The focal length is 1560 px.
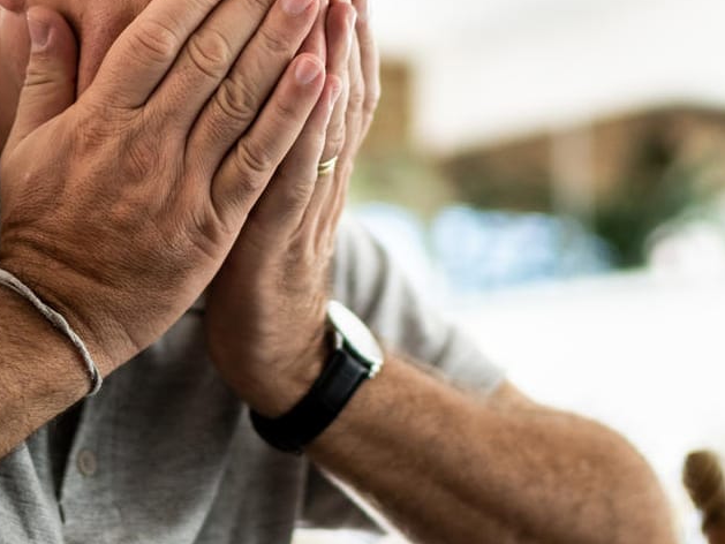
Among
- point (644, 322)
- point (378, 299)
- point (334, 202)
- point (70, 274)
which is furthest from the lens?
point (644, 322)

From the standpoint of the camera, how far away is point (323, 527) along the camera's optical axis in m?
1.21

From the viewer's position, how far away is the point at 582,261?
6664 mm

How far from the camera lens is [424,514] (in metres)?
1.06

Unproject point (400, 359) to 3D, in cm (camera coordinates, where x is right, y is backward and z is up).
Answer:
(3, -110, -6)

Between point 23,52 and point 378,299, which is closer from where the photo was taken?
point 23,52

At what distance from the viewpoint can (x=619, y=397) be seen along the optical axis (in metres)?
6.10

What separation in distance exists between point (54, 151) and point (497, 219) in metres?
6.13

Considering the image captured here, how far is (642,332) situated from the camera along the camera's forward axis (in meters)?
6.12

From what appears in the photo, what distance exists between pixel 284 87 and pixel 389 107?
6.43 meters

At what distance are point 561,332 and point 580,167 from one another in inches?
29.6

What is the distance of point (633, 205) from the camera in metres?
6.43

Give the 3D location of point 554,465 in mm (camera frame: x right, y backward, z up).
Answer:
(134, -1098, -135)

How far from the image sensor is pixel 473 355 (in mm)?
1260

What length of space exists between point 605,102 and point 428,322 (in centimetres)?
540

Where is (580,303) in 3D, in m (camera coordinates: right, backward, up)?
(0.89, -6.41, -0.13)

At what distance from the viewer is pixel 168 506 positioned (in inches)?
40.8

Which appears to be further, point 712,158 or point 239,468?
point 712,158

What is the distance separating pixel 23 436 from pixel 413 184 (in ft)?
20.7

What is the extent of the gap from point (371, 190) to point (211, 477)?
19.6ft

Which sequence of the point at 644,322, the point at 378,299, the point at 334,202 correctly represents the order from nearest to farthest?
the point at 334,202 < the point at 378,299 < the point at 644,322

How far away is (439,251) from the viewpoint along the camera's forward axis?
7.08 m
